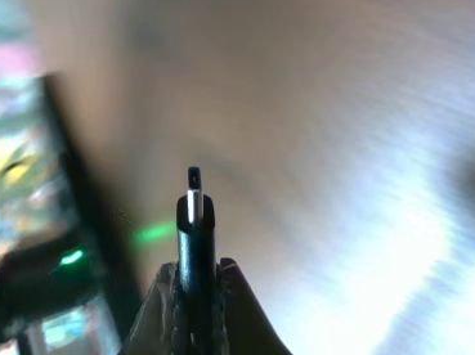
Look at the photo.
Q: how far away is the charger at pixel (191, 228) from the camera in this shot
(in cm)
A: 8.1cm
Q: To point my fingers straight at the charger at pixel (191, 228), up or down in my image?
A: up
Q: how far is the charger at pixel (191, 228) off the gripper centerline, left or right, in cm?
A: right: 0.1cm
